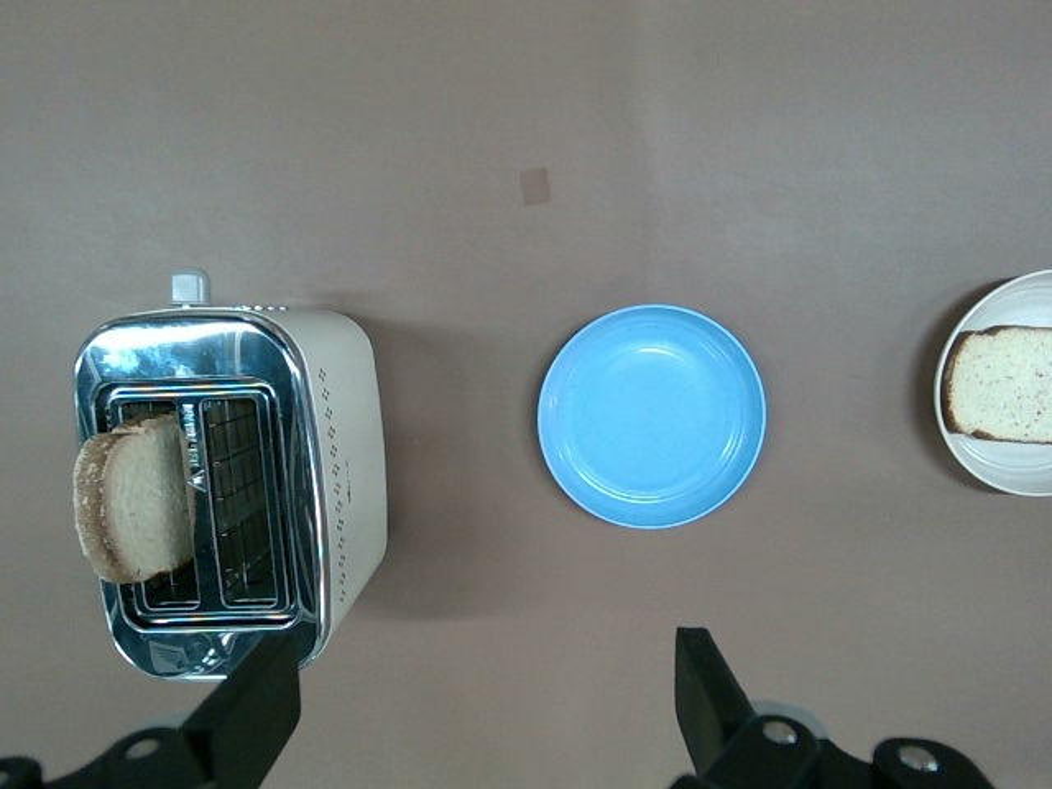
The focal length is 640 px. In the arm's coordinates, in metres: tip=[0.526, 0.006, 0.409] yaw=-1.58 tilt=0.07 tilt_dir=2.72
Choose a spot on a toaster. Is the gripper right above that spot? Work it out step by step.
Toaster: pixel (337, 475)
Spot straight below the gripper: (533, 397)
Gap right in the picture ≈ -0.133 m
Gap up in the picture ≈ -0.030 m
Picture right, in the arm's axes = (cos(yaw), sin(yaw)) = (cos(-1.58), sin(-1.58)) = (-0.009, -1.000)
Picture up, in the arm's axes = (-sin(yaw), cos(yaw)) = (1.000, -0.009)
Move = gap right × picture right + gap up × picture up = -0.133 × (-0.009, -1.000) + (-0.030) × (1.000, -0.009) = (-0.029, 0.133) m
Goal = tip + move = (0.526, 0.006) + (-0.029, 0.133) = (0.497, 0.139) m
Distance to move = √((-0.029)² + 0.133²) = 0.136 m
Lined up (within 0.02 m)? 0.136 ≥ 0.02, so no
